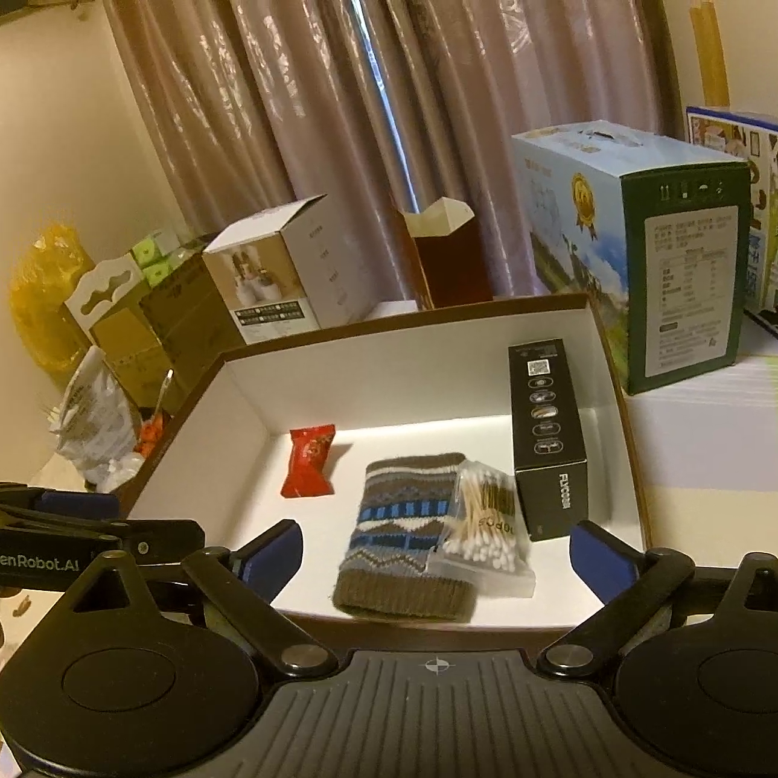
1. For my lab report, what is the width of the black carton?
4.3 cm
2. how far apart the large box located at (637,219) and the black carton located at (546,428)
16.5 cm
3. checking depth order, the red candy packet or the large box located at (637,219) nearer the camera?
the large box
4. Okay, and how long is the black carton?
14.4 cm
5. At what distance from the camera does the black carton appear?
27.6 cm
